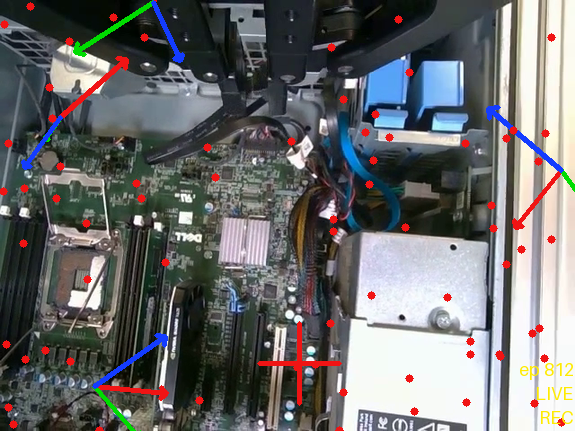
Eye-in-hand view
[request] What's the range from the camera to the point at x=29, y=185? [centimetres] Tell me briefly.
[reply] 35.1 centimeters from the camera.
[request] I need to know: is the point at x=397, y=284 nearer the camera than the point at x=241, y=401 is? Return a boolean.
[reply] True
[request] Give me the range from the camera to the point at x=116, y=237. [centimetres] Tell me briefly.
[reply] Around 33.5 centimeters.
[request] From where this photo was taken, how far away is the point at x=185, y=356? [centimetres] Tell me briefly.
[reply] Depth: 26.4 centimeters.
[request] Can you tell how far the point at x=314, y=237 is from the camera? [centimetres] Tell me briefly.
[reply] Maybe 25.0 centimeters.
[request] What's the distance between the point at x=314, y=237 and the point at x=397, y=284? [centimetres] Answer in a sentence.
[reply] The distance is about 8.6 centimeters.
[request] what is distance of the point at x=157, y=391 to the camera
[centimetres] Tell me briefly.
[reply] 24.8 centimeters from the camera.
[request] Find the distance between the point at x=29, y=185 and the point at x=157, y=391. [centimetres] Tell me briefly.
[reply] Just about 24.9 centimeters.
